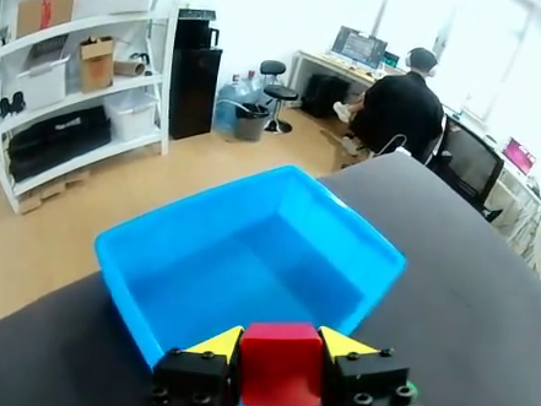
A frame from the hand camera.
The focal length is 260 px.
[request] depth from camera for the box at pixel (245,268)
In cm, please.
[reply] 25.8 centimetres
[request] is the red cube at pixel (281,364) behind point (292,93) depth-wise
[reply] No
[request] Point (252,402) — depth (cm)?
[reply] 8.0 centimetres
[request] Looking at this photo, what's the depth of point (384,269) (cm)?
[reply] 23.3 centimetres
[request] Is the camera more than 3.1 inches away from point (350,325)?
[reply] Yes
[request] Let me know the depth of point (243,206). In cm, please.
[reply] 27.0 centimetres
